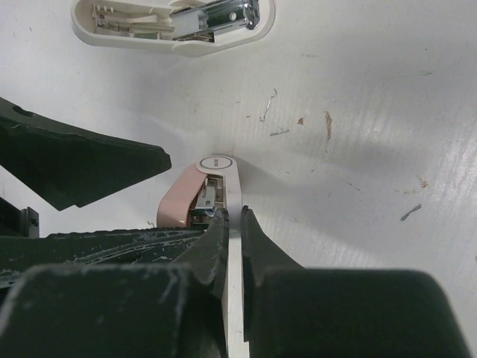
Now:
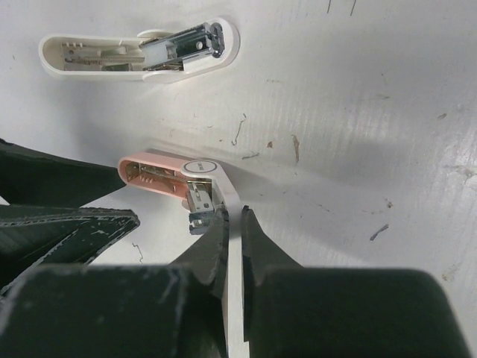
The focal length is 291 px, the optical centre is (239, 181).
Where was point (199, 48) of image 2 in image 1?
[232, 18]
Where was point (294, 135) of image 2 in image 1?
[326, 111]
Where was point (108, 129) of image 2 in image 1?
[128, 103]
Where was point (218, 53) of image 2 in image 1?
[252, 24]
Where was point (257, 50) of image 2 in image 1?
[293, 23]
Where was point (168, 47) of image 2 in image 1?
[199, 17]
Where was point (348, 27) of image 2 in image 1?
out of view
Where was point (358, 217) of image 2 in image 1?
[389, 196]
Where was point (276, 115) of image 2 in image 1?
[309, 90]
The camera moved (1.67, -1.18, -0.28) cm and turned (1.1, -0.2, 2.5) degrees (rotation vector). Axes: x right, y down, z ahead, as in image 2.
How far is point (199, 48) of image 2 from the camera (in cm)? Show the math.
In image 1: (232, 18)
Lens distortion: small
With the camera's turn undone = (232, 18) rotated by (-1.1, 0.2, -2.5) degrees = (226, 26)
Parallax in x = 226 - 199 = 27 px
Pixels from centre = 226 - 239 = -13 px
Depth = (focal length * move right - pixels from centre * move ahead) / parallax = (291 * 1.67 - (-13) * (-0.28)) / 27 = (485.97 - 3.64) / 27 = 482.33 / 27 = 17.9 cm
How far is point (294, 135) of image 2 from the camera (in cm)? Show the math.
In image 1: (326, 111)
Lens distortion: small
With the camera's turn undone = (326, 111) rotated by (-1.1, 0.2, -2.5) degrees = (324, 113)
Parallax in x = 324 - 294 = 30 px
Pixels from centre = 324 - 239 = 85 px
Depth = (focal length * move right - pixels from centre * move ahead) / parallax = (291 * 1.67 - 85 * (-0.28)) / 30 = (485.97 - (-23.8)) / 30 = 509.77 / 30 = 17.0 cm
